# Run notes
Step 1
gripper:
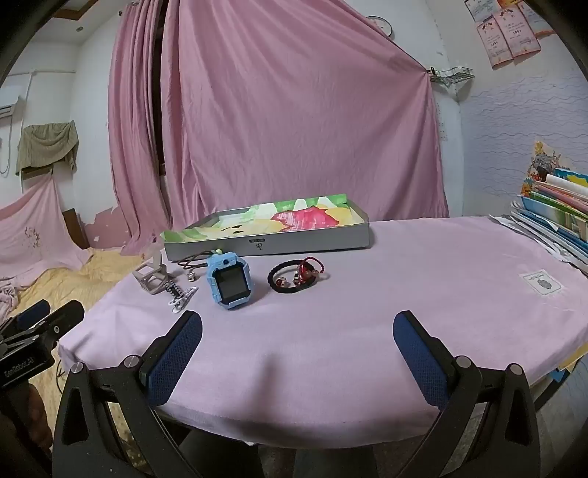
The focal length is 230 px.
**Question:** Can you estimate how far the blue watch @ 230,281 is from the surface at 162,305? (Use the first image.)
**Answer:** 106mm

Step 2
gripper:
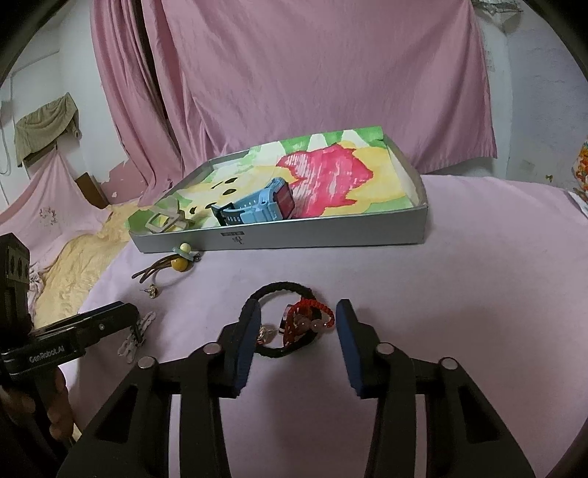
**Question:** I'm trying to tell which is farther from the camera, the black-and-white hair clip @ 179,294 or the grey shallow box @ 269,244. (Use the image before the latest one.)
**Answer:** the grey shallow box

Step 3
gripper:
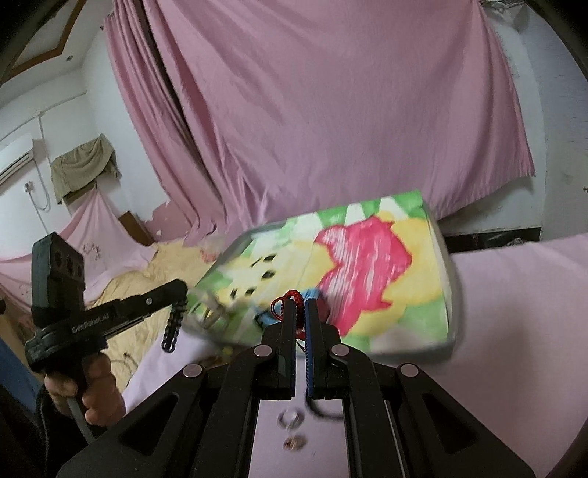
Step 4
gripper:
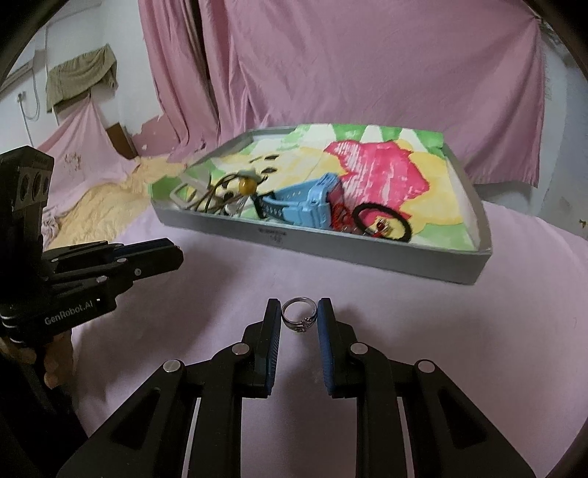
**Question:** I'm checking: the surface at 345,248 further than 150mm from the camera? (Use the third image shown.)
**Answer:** yes

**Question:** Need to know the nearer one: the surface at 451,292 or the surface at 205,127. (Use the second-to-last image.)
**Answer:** the surface at 451,292

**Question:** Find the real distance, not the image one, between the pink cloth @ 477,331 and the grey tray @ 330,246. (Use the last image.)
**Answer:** 126mm

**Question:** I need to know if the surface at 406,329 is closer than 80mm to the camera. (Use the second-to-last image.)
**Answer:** no

